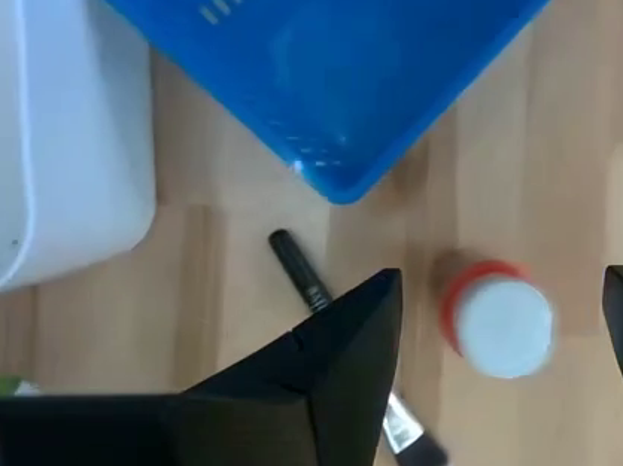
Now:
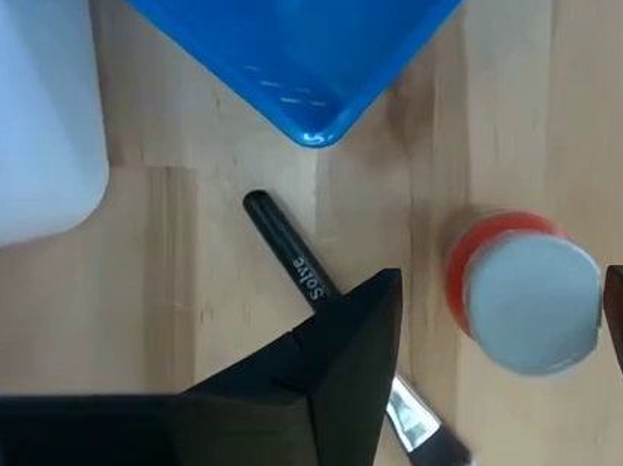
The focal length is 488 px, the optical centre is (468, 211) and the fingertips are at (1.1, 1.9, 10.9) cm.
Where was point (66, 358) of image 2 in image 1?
[108, 360]
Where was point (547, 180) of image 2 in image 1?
[519, 233]
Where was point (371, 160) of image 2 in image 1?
[376, 209]
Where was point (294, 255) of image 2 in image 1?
[308, 284]
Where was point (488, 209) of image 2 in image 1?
[470, 255]
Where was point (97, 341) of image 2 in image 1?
[134, 348]
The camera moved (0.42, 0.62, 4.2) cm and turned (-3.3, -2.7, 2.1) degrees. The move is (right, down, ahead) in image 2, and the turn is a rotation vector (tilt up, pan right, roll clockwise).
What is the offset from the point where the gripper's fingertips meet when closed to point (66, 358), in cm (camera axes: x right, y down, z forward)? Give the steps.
Same point in image 1: (108, 360)
Lens distortion: small
With the camera's turn undone = (108, 360) rotated by (3.3, 2.7, -2.1) degrees = (153, 338)
Shift in x = 153 - 66 = 87 px
Pixels from centre = 153 - 468 = -315 px
Depth = (focal length × move right - pixels from centre × move ahead) / shift = (488 × 0.42 - (-315) × 4.2) / 87 = (204.96 - (-1323)) / 87 = 1527.96 / 87 = 17.6 cm
Right of the camera ≈ -14.7 cm
Down from the camera ≈ 5.4 cm
Offset = (right, down, depth) - fingertips = (-14.7, 5.4, 17.6) - (1.1, 1.9, 10.9) = (-15.8, 3.5, 6.7) cm
Between the fingers? no
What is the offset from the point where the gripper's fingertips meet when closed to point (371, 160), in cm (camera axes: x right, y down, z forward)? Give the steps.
Same point in image 1: (376, 209)
Lens distortion: small
With the camera's turn undone = (376, 209) rotated by (3.3, 2.7, -2.1) degrees = (399, 184)
Shift in x = 399 - 371 = 28 px
Pixels from centre = 399 - 468 = -69 px
Depth = (focal length × move right - pixels from centre × move ahead) / shift = (488 × 0.42 - (-69) × 4.2) / 28 = (204.96 - (-289.8)) / 28 = 494.76 / 28 = 17.7 cm
Right of the camera = (x - centre x) × depth / focal length = (371 - 468) × 17.7 / 488 = -3.5 cm
Down from the camera = (y - centre y) × depth / focal length = (160 - 211) × 17.7 / 488 = -1.8 cm
Offset = (right, down, depth) - fingertips = (-3.5, -1.8, 17.7) - (1.1, 1.9, 10.9) = (-4.6, -3.7, 6.8) cm
Between the fingers? no
